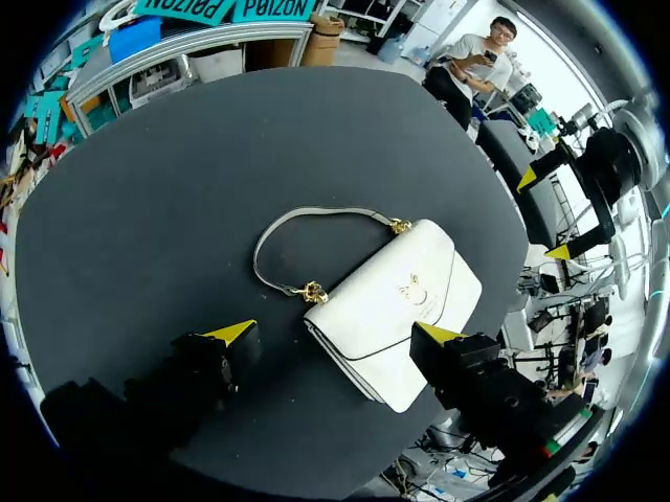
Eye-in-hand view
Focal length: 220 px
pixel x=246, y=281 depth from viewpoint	21 cm
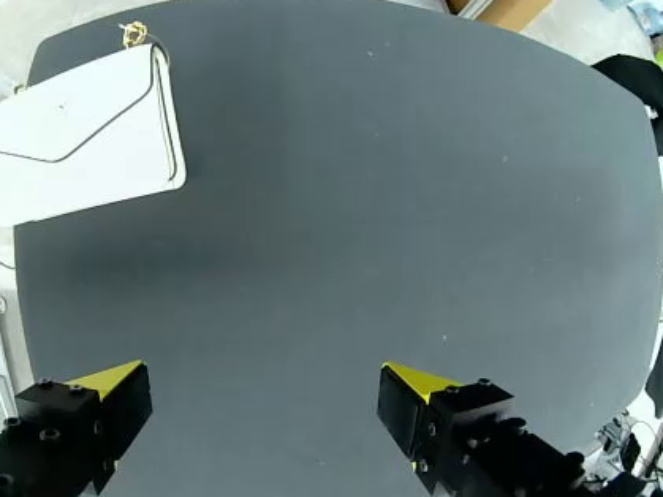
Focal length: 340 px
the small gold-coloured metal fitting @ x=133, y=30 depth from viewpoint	21 cm
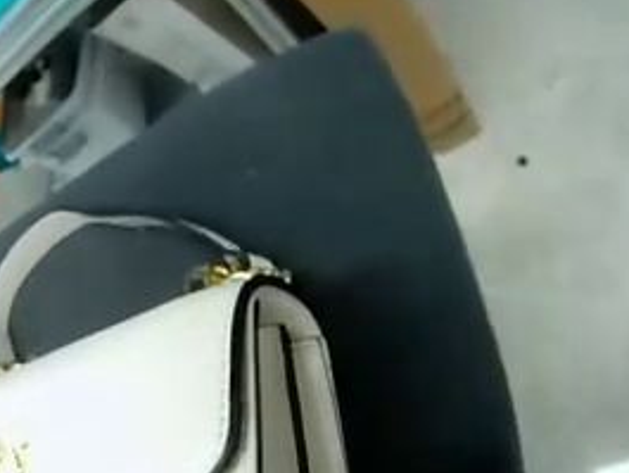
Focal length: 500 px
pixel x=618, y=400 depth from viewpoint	70 cm
